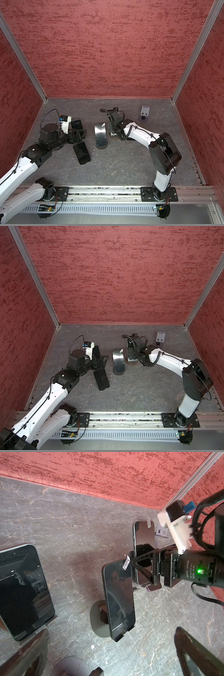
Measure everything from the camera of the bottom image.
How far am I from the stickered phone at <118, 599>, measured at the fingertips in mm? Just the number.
157

